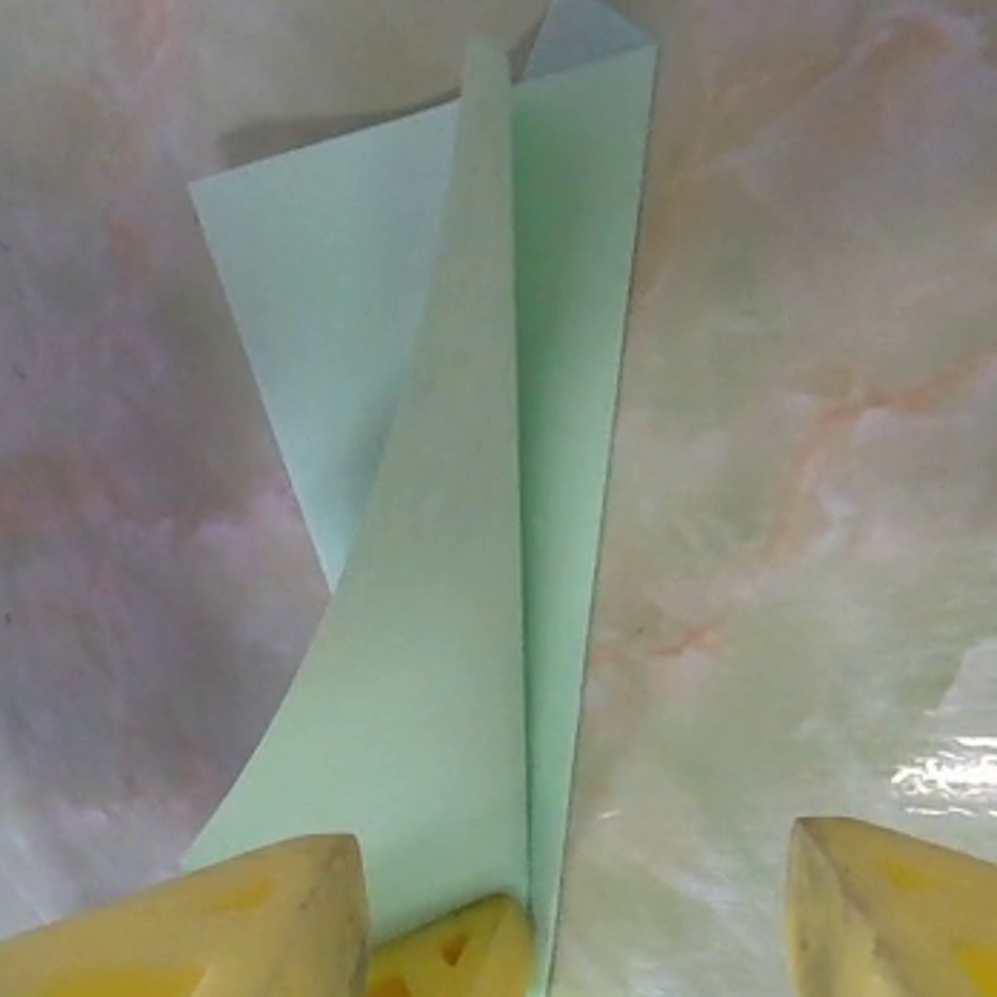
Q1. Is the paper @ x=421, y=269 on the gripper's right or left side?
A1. Left

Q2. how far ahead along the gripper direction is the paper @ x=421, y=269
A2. About 84 millimetres

